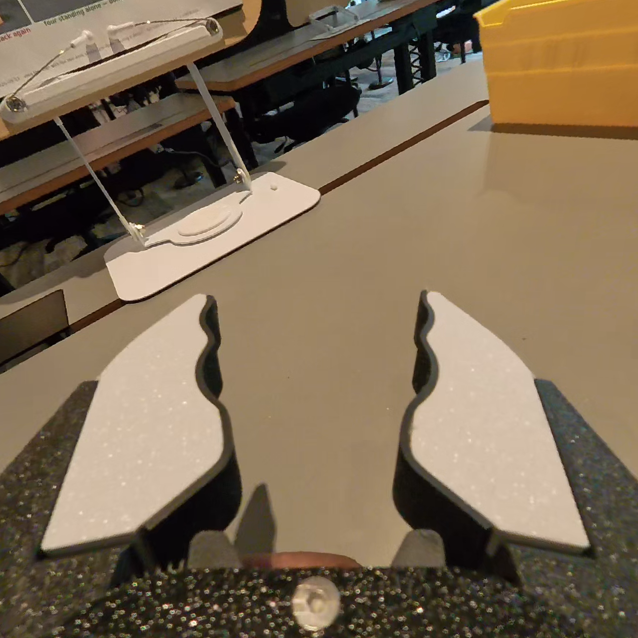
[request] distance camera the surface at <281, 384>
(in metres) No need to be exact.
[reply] ~0.24 m
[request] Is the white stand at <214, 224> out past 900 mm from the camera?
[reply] no
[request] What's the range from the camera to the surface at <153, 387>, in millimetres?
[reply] ~88 mm
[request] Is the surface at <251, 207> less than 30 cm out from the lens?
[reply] no
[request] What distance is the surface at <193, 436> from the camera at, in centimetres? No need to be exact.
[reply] ~8 cm
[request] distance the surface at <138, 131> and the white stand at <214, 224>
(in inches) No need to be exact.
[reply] ~56 in
